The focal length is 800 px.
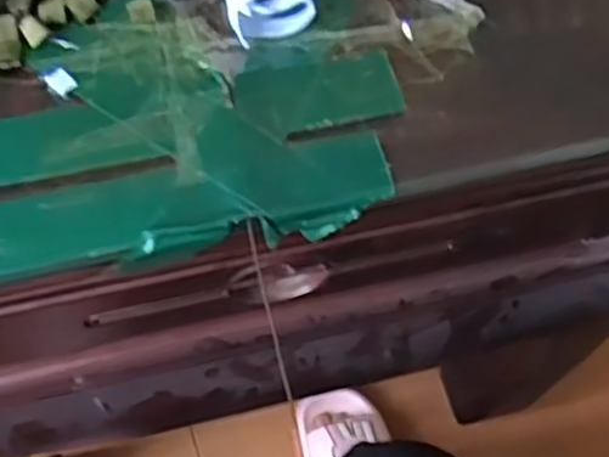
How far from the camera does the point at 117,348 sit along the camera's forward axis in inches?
21.31

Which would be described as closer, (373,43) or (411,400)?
(373,43)

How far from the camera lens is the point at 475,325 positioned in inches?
24.03

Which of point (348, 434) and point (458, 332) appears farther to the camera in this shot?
point (348, 434)

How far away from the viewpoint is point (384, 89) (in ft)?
1.46

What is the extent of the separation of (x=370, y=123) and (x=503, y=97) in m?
0.08

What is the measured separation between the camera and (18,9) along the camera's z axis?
0.44 m

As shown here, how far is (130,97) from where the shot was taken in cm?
43.2

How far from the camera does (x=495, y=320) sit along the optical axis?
0.61 meters

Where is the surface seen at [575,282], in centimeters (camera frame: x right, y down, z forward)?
(20.2, 4.1, 60.8)

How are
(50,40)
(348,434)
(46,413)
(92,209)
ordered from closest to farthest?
(92,209), (50,40), (46,413), (348,434)

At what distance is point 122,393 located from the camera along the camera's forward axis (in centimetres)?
56.1

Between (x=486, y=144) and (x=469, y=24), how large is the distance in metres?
0.07

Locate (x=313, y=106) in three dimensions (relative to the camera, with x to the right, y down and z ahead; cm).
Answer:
(0.4, -6.5, 43.8)

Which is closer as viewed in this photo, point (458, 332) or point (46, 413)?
point (46, 413)

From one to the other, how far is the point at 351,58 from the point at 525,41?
100 millimetres

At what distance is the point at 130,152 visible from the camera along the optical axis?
41.9cm

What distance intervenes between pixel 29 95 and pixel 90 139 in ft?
0.15

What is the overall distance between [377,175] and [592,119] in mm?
126

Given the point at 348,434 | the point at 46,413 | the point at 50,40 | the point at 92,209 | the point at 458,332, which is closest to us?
the point at 92,209

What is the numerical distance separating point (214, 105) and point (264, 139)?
0.03 metres

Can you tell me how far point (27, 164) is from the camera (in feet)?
1.35

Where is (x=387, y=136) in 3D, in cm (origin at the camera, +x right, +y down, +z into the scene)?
(4.4, -4.8, 43.6)
